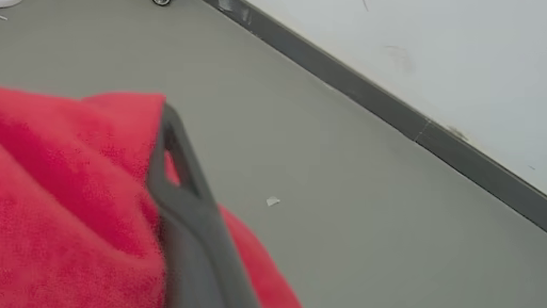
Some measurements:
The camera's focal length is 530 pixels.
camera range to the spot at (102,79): 724 millimeters
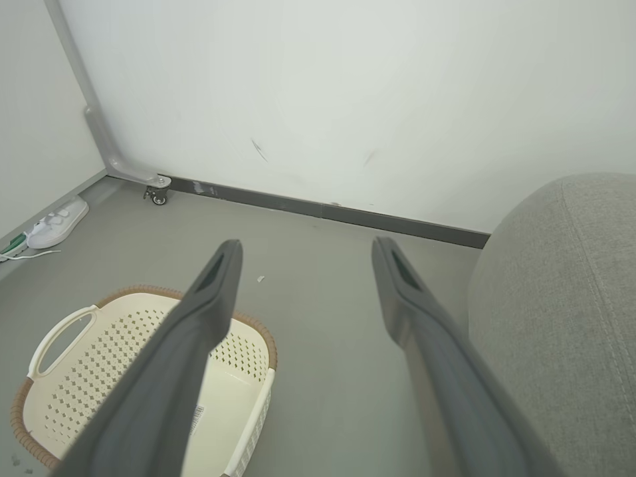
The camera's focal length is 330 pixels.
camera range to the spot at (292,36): 559 millimeters
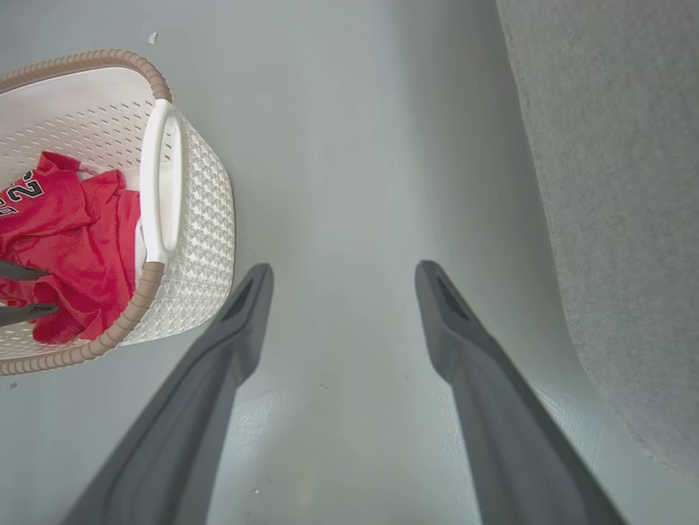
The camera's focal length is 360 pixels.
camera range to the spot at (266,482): 323 millimeters
